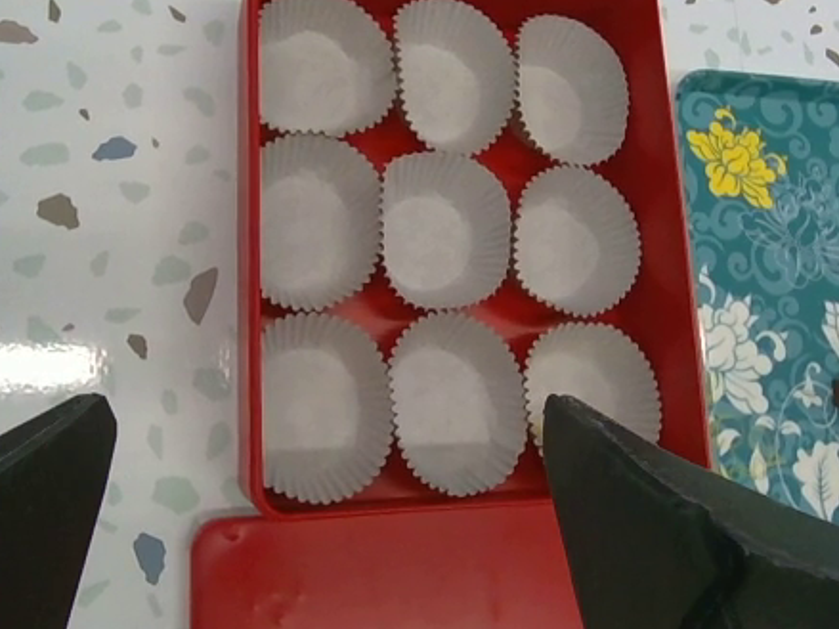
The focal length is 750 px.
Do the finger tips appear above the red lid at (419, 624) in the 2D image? yes
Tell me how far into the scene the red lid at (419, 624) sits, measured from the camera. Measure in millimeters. 341
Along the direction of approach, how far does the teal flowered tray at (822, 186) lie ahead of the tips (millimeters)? 257
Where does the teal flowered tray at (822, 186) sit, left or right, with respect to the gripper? right
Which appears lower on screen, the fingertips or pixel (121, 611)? pixel (121, 611)
